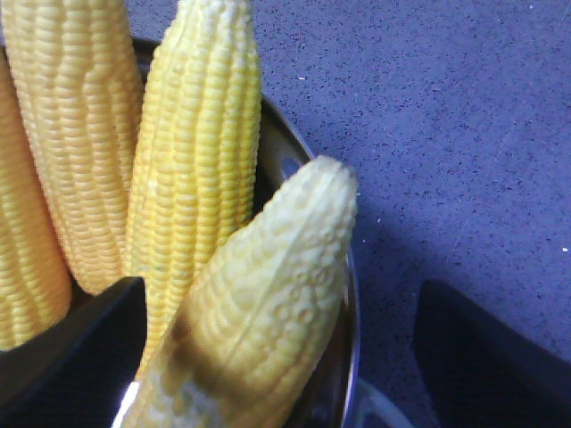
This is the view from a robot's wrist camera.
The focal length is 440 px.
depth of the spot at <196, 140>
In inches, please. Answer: The camera is 6.1 in from the spot at <196, 140>.
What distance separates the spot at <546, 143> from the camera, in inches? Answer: Roughly 12.9 in.
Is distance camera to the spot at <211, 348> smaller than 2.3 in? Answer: no
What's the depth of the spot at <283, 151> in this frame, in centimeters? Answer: Depth: 18.0 cm.
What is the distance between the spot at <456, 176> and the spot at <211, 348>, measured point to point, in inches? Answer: About 9.8 in.
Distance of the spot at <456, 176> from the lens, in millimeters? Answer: Maybe 321 mm.
